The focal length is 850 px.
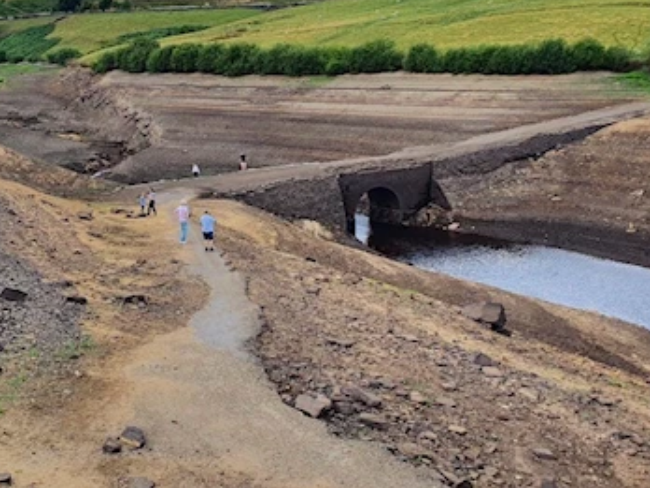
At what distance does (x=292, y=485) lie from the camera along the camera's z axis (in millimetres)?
17594

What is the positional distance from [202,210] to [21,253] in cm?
1213

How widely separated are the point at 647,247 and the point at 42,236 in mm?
33267

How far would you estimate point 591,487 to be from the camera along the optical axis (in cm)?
2006

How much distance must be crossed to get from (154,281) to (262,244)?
30.1ft

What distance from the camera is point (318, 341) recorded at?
87.8 ft

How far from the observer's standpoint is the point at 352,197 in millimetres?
53349

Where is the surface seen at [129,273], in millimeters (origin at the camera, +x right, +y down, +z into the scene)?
(-7587, 1164, 32721)

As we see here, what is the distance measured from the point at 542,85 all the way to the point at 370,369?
57042mm

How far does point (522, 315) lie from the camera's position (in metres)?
34.6

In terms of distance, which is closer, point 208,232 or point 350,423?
point 350,423

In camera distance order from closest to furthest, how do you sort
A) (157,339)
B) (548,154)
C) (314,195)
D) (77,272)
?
1. (157,339)
2. (77,272)
3. (314,195)
4. (548,154)

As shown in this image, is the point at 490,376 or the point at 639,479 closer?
the point at 639,479

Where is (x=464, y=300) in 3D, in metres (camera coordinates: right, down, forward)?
(5.81, 2.35, 36.40)

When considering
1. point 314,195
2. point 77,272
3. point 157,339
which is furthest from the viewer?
point 314,195

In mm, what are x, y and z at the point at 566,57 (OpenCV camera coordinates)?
(21347, -16561, 77329)

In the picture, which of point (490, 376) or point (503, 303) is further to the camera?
point (503, 303)

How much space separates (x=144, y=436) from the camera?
1877cm

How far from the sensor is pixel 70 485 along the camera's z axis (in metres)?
16.5

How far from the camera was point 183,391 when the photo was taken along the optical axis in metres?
21.4

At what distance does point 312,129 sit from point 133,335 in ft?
171

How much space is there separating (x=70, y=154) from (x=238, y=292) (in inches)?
1968

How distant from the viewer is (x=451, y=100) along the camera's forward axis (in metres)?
76.7
